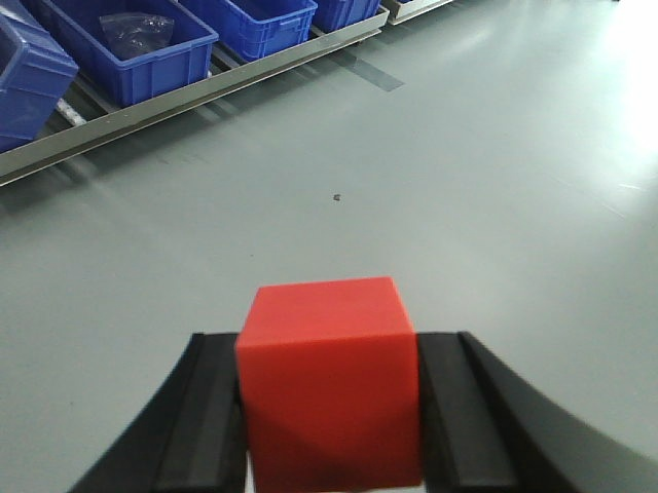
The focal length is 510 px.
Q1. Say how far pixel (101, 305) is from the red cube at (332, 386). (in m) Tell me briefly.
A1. A straight line from pixel (101, 305) to the red cube at (332, 386) would be 1.275m long.

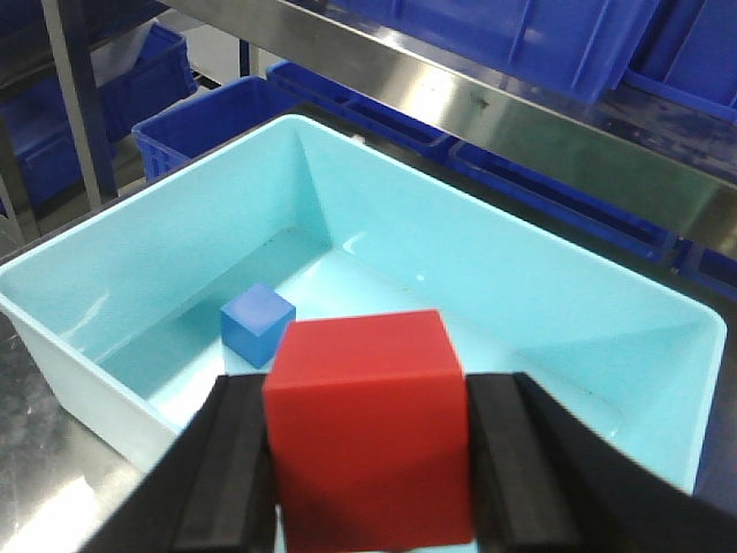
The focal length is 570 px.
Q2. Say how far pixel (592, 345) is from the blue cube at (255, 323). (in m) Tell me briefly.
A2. A straight line from pixel (592, 345) to the blue cube at (255, 323) would be 0.218m long.

